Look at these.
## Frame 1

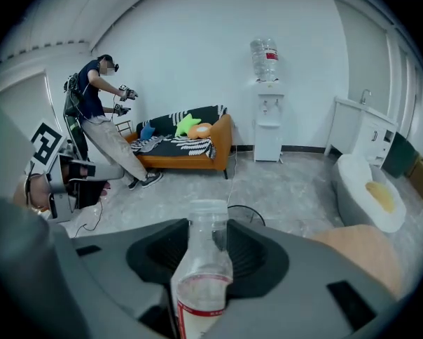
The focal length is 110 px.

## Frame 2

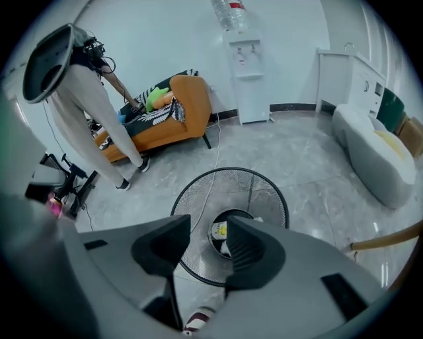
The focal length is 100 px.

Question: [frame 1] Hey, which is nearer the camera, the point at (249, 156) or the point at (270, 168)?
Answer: the point at (270, 168)

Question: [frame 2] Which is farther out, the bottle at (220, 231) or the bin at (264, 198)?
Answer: the bin

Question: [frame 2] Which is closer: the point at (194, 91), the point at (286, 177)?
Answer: the point at (286, 177)

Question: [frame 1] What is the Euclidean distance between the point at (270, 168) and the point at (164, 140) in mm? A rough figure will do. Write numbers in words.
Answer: one thousand two hundred forty-seven millimetres

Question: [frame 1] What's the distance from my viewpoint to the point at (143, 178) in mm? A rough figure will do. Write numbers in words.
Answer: one thousand one hundred twenty-one millimetres

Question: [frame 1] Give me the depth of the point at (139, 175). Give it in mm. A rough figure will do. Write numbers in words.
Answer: one thousand sixty-nine millimetres

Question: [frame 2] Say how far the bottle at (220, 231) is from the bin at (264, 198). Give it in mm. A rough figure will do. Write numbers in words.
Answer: two hundred fifty-five millimetres

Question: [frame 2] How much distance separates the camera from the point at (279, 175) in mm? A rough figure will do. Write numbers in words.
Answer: four hundred sixty millimetres

